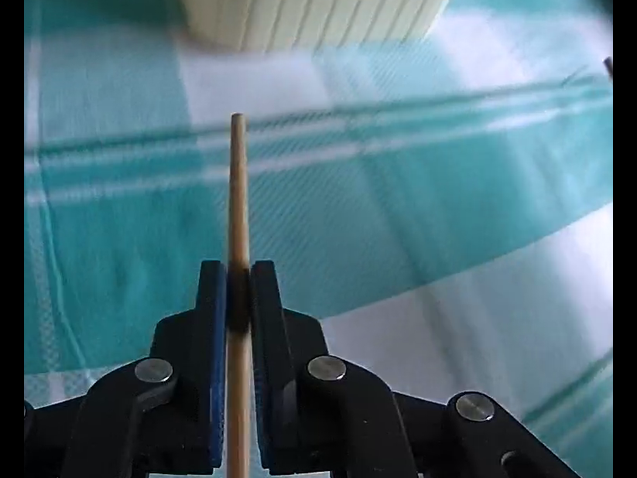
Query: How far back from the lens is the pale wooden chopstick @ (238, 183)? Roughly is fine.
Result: 143 millimetres
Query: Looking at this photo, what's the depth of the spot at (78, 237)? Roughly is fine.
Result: 176 millimetres
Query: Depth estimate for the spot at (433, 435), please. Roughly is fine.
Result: 71 millimetres
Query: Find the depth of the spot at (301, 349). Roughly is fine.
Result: 86 millimetres
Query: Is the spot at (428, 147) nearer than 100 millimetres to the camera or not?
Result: No
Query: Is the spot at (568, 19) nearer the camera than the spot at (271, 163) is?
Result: No
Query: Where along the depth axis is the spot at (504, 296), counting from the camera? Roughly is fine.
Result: 225 millimetres
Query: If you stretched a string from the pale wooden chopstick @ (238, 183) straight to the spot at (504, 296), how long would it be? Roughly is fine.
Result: 150 millimetres
